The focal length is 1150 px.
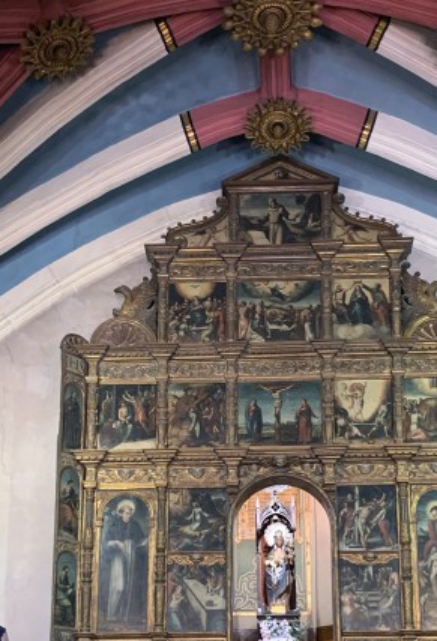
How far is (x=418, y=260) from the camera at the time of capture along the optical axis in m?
11.9

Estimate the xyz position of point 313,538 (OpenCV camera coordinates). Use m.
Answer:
(0.94, 2.16, 11.25)

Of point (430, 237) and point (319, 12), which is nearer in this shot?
point (319, 12)

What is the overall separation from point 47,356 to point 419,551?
4147mm

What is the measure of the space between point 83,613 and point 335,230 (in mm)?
4492

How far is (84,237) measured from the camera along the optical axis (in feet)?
38.9

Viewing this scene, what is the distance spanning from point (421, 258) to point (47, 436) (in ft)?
13.8

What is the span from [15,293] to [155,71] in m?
2.68

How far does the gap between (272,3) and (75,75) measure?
1816 mm

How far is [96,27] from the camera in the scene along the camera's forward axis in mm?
9779

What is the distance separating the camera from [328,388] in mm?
10965

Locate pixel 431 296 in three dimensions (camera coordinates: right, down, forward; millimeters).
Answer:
(2119, -239, 11352)

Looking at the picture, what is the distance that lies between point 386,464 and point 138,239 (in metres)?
3.55

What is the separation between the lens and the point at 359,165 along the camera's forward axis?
38.9 feet

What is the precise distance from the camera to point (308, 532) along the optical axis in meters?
11.3

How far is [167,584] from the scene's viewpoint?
10386 millimetres

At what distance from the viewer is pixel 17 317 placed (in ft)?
38.4

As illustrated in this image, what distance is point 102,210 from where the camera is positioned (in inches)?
465

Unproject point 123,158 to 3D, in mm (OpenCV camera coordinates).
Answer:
(-904, -1551, 11213)
